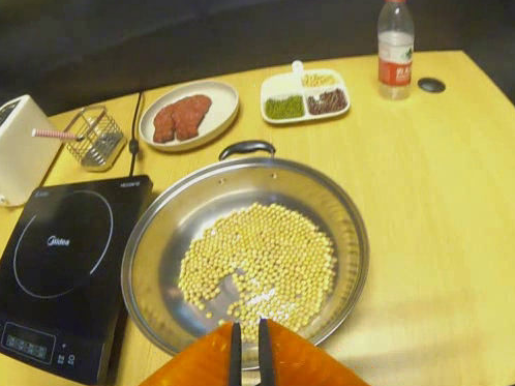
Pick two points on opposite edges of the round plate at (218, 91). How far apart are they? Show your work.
Actual size ≈ 21.0 cm
Edge pixels: (137, 133), (238, 99)
Size in the image = √((238 - 137)² + (133 - 99)²) = 107 px
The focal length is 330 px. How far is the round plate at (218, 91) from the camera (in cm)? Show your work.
Depth = focal length · actual size / size in the image = 330 · 21.0 / 107 = 64.8 cm
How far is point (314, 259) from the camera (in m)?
0.35
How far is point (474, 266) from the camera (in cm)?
31.5
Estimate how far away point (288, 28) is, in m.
0.60
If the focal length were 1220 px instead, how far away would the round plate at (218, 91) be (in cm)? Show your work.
Depth = focal length · actual size / size in the image = 1220 · 21.0 / 107 = 239.4 cm
